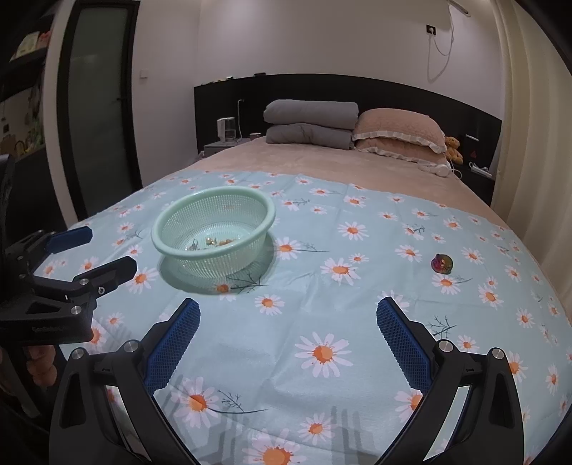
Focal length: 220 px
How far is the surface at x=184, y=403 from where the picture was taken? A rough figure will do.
16 cm
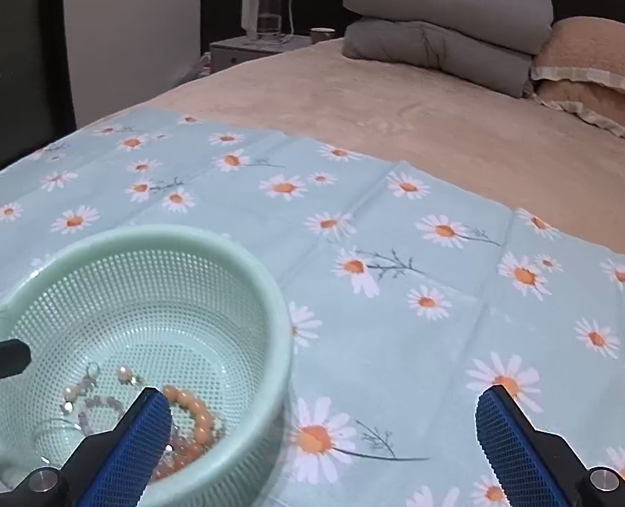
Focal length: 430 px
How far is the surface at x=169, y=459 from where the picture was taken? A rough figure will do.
23 cm
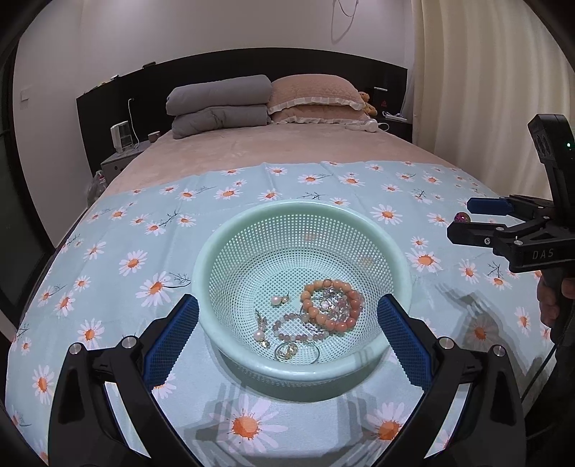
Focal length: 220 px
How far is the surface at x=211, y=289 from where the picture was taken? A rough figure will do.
20 cm
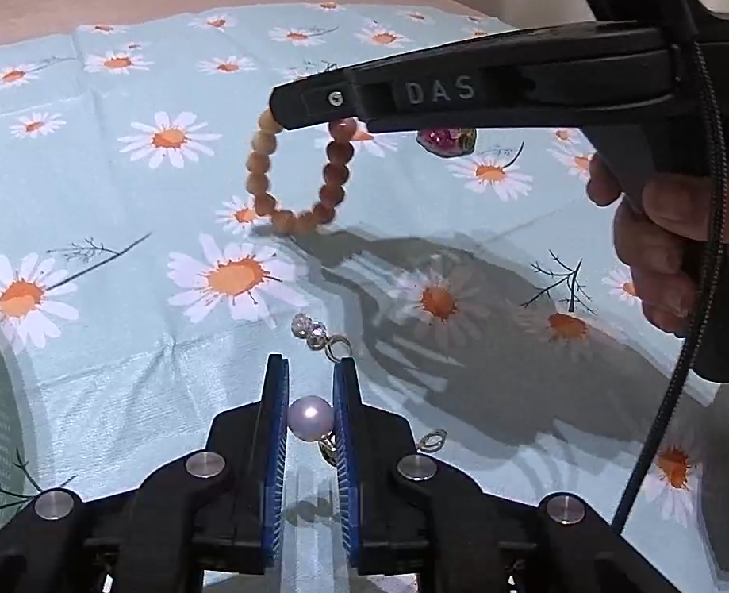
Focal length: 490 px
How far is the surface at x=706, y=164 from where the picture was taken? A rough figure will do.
10 cm
